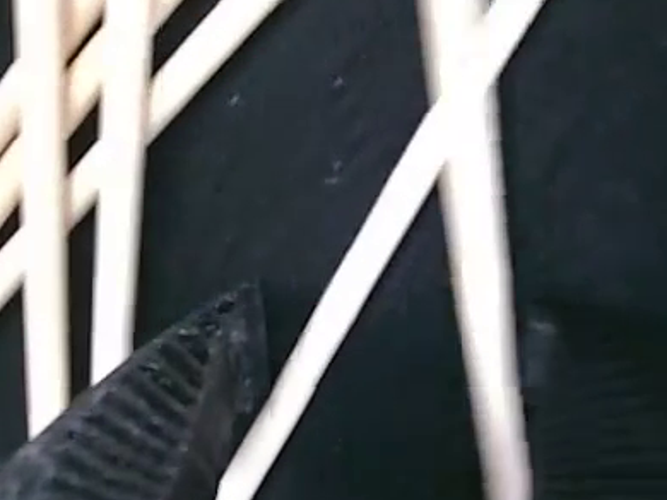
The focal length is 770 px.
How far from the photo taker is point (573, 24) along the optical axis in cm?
11.2

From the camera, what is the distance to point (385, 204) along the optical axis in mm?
122

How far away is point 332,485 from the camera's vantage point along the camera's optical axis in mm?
139

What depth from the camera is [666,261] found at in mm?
121

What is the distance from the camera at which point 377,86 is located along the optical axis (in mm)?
117

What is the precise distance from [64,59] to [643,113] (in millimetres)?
88

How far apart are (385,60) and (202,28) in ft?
0.091

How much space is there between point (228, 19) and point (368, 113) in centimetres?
2.5

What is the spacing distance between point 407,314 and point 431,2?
49mm

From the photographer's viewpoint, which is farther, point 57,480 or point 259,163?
point 259,163

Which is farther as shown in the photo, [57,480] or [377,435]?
[377,435]

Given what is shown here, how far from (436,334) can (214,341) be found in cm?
3.7

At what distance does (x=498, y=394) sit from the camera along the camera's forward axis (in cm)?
12.9

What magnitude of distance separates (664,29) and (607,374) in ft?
0.162

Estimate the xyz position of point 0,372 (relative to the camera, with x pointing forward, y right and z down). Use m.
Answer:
(0.137, -0.059, 0.022)

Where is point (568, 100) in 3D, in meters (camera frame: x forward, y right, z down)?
(0.114, 0.035, -0.022)

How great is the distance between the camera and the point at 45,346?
0.131m

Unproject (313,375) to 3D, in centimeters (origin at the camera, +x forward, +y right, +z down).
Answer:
(13.2, -0.3, 2.1)

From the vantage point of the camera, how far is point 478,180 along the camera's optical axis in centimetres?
11.9

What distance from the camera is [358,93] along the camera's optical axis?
117mm
